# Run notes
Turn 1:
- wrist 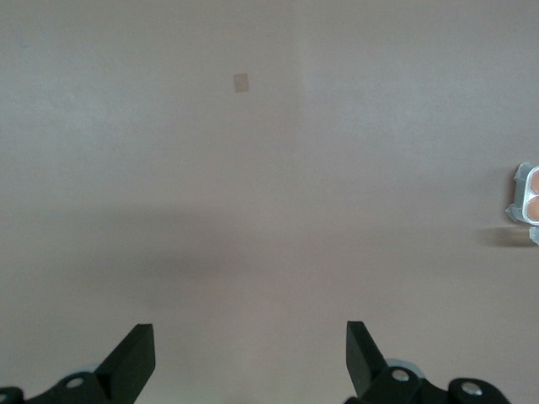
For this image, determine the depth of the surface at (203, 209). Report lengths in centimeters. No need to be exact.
58 centimeters
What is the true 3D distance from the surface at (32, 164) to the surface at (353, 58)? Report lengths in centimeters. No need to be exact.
58 centimeters
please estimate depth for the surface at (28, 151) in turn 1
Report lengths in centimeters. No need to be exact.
57 centimeters
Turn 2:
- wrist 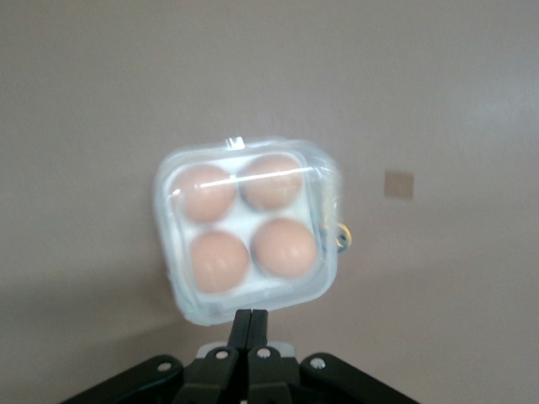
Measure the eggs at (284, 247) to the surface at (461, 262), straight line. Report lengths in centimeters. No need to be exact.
19 centimeters
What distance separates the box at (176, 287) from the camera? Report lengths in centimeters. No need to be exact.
21 centimeters
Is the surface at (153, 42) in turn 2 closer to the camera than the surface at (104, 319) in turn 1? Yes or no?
Yes
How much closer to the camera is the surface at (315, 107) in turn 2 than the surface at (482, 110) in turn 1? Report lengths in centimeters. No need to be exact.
27 centimeters
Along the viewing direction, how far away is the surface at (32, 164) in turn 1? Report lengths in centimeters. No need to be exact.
57 centimeters
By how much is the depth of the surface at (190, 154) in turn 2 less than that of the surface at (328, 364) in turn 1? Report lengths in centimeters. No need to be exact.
38 centimeters
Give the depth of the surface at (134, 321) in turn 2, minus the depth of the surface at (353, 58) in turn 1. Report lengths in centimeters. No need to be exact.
-31 centimeters
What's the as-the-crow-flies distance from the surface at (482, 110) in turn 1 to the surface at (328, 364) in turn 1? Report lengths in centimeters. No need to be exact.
53 centimeters
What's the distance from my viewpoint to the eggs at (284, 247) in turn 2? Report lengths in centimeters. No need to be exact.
21 centimeters
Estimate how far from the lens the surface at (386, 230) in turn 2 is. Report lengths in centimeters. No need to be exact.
28 centimeters
